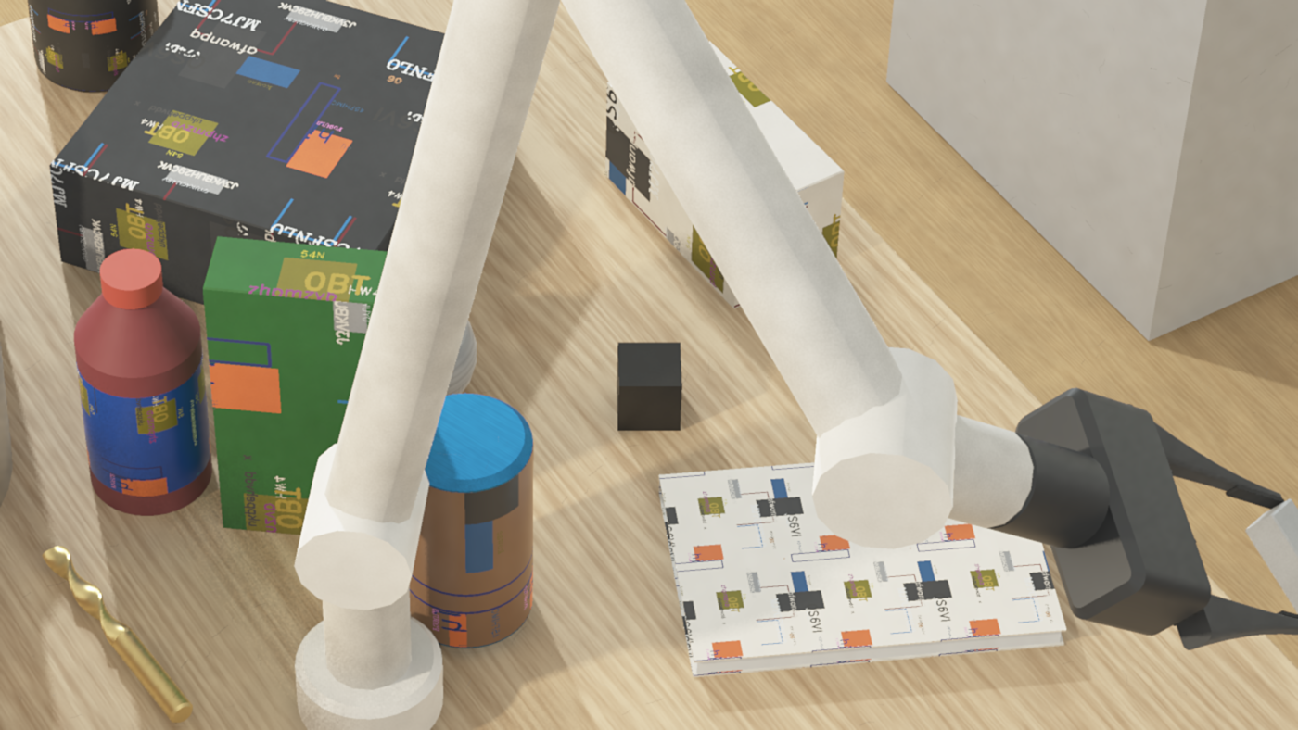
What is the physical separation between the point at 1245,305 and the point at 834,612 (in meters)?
1.600

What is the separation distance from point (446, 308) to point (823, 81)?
202.3cm

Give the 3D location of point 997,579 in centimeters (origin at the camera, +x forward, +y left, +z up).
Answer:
(183.6, -17.6, -10.9)

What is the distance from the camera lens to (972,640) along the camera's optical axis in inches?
71.33

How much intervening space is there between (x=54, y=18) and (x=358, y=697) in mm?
523

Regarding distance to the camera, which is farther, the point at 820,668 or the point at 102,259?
the point at 102,259

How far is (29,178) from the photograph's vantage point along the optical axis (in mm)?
2052

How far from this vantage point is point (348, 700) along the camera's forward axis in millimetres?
1739

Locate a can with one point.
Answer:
(476,525)

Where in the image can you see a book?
(834, 588)

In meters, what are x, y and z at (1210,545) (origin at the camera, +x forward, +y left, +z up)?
(3.125, -0.484, -0.156)

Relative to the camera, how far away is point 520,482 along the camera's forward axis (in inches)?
68.57

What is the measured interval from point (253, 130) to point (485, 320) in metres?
0.164

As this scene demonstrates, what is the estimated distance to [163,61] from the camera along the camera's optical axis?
2015mm

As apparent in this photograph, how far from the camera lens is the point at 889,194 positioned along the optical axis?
3.437m

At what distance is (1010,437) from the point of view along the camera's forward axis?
1.468 metres

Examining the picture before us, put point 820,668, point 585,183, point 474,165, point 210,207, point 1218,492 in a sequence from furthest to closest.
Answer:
point 1218,492 → point 585,183 → point 210,207 → point 820,668 → point 474,165

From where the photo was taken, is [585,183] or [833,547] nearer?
[833,547]

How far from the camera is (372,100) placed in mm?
1996
